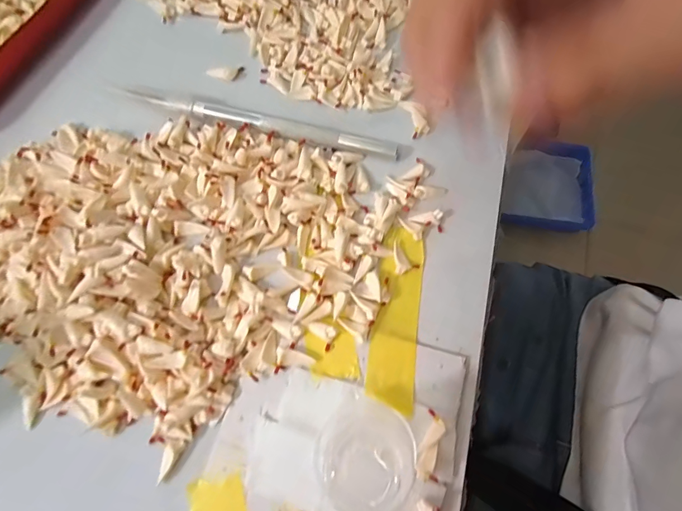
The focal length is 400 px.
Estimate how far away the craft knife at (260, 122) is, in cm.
19.9
